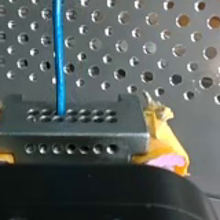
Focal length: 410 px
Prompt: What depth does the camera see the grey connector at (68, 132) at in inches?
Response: 4.4 in

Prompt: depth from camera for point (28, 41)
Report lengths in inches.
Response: 12.5 in

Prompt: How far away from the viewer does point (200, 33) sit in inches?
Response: 11.2 in

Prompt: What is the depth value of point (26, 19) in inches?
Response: 12.4 in

